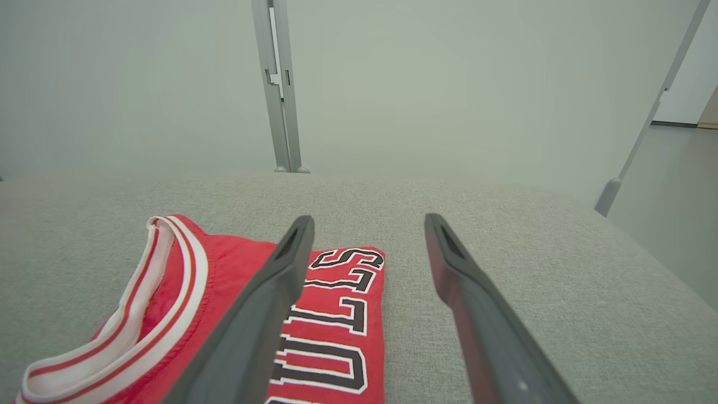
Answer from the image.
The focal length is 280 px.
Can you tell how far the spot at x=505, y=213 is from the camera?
14.7 in
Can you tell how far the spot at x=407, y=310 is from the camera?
9.1 in
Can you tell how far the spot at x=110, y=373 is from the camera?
6.0 in
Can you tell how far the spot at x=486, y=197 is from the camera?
16.2 in
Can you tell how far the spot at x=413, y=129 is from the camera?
29.4 in
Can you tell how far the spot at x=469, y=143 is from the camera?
30.0 in
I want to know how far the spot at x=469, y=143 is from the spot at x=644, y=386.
25.9 in
